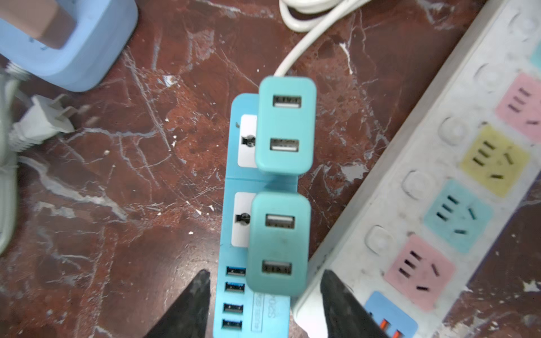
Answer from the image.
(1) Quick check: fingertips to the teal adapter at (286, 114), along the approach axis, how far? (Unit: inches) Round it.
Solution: 1 in
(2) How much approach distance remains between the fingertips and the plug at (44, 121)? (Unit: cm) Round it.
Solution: 9 cm
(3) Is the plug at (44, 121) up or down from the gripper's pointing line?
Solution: up
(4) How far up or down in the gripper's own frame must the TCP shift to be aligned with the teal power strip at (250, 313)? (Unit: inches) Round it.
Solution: 2 in down
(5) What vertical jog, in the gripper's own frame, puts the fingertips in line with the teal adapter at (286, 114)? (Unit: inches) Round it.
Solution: 3 in up
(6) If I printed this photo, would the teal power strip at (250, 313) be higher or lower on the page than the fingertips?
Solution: lower
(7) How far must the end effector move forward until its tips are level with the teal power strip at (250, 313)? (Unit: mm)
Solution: 9 mm
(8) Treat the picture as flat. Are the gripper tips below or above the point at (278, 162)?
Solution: below
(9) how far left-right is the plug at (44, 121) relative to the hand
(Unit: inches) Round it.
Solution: 7 in left
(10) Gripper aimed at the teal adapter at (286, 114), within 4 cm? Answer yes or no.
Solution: no
